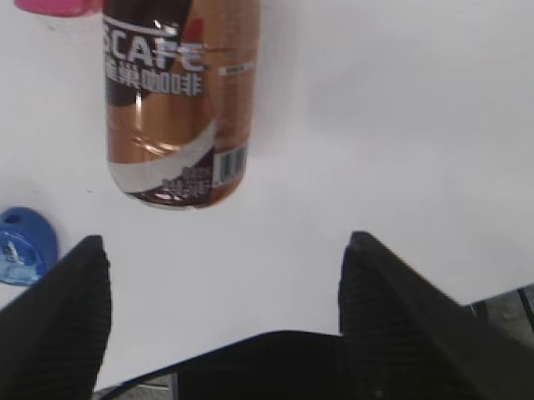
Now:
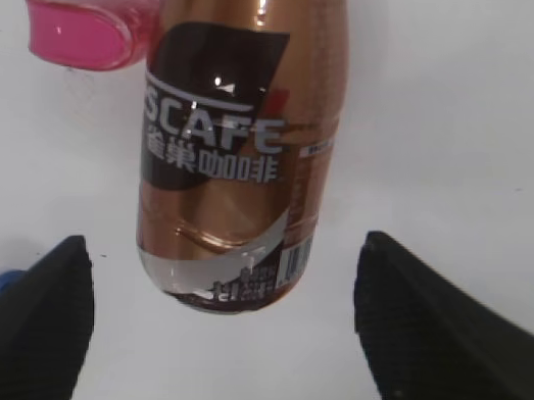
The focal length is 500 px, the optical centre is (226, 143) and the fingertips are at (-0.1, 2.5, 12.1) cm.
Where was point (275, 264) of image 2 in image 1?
[209, 166]
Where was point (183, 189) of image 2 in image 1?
[132, 103]
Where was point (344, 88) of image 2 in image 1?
[257, 22]
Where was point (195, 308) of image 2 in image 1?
[153, 206]
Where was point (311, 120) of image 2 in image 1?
[225, 44]
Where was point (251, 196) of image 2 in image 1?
[184, 107]
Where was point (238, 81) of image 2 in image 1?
[164, 12]
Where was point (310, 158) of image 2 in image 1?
[228, 77]
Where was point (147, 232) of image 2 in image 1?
[112, 145]
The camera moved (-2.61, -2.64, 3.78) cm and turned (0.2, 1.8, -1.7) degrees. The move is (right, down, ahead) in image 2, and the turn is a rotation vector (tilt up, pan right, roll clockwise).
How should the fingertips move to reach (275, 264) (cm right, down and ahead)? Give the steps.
Match in image 1: (209, 166)
Lens distortion: small
With the camera's turn undone = (209, 166) rotated by (-0.2, -1.8, 1.7) degrees = (193, 167)
Shift in y = 167 - 264 = -97 px
Pixels from centre = 167 - 143 = 24 px
Depth = (focal length * move down - pixels from centre * move ahead) / shift = (500 * (-2.64) - 24 * 3.78) / (-97) = (-1320 - 90.72) / (-97) = -1410.72 / (-97) = 14.5 cm
Right of the camera = (x - centre x) * depth / focal length = (275 - 226) * 14.5 / 500 = 1.4 cm
Down from the camera = (y - centre y) * depth / focal length = (264 - 143) * 14.5 / 500 = 3.5 cm
From the fingertips = (right, down, depth) - fingertips = (1.4, 3.5, 14.5) - (-0.1, 2.5, 12.1) = (1.5, 1.0, 2.4) cm
Is that point where the fingertips would close? no
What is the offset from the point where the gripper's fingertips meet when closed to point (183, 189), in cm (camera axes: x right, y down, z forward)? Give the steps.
Match in image 1: (132, 103)
Lens distortion: small
With the camera's turn undone = (132, 103) rotated by (-0.2, -1.8, 1.7) degrees = (117, 101)
Shift in y = 101 - 189 = -88 px
Pixels from centre = 101 - 143 = -42 px
Depth = (focal length * move down - pixels from centre * move ahead) / shift = (500 * (-2.64) - (-42) * 3.78) / (-88) = (-1320 - (-158.76)) / (-88) = -1161.24 / (-88) = 13.2 cm
Right of the camera = (x - centre x) * depth / focal length = (183 - 226) * 13.2 / 500 = -1.1 cm
Down from the camera = (y - centre y) * depth / focal length = (189 - 143) * 13.2 / 500 = 1.2 cm
From the fingertips = (right, down, depth) - fingertips = (-1.1, 1.2, 13.2) - (-0.1, 2.5, 12.1) = (-1.0, -1.3, 1.1) cm
Is that point where the fingertips would close? no
